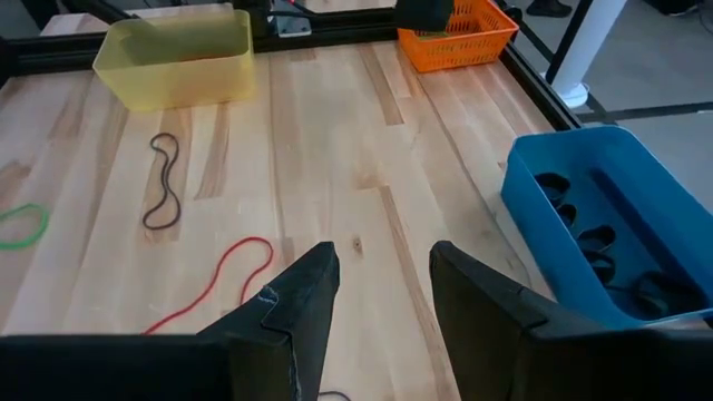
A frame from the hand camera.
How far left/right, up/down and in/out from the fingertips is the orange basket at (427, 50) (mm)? 87 to the right, 69 up, 435 forward
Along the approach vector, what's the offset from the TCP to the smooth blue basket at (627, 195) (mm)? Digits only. 245
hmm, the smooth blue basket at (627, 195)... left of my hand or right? right
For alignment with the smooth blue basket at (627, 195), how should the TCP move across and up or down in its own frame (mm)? 264 to the right, 70 down
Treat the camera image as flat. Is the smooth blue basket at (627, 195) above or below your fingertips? above
